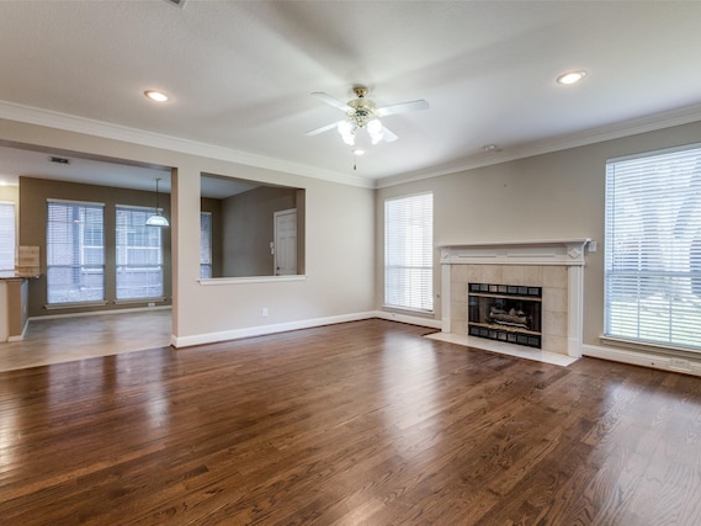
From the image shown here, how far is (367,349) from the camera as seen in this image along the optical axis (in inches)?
176

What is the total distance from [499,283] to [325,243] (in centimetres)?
295

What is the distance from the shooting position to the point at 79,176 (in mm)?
6514

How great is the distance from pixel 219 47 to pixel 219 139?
2.14m

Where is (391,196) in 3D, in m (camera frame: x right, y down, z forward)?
(0.80, -1.29, 6.53)

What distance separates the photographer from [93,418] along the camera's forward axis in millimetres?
2601

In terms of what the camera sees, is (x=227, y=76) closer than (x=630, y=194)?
Yes

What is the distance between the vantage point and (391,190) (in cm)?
653

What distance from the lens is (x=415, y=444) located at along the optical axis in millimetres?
2205

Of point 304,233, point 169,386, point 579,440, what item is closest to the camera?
point 579,440

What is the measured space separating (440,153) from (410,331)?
283 cm

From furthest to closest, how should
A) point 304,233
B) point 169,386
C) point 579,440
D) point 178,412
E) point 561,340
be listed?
point 304,233
point 561,340
point 169,386
point 178,412
point 579,440

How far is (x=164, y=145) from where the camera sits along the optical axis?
4375 millimetres

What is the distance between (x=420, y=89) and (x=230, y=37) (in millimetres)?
1606

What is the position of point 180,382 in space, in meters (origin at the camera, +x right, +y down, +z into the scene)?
(-1.66, 1.17, 3.33)

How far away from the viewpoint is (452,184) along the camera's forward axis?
5518 mm

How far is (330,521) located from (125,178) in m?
7.20

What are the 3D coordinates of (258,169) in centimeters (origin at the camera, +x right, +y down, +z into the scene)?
(-142, -144, 522)

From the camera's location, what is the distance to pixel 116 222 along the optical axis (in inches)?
297

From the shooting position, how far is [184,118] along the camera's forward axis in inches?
148

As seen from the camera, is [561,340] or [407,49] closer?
[407,49]

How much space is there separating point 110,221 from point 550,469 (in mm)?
8697
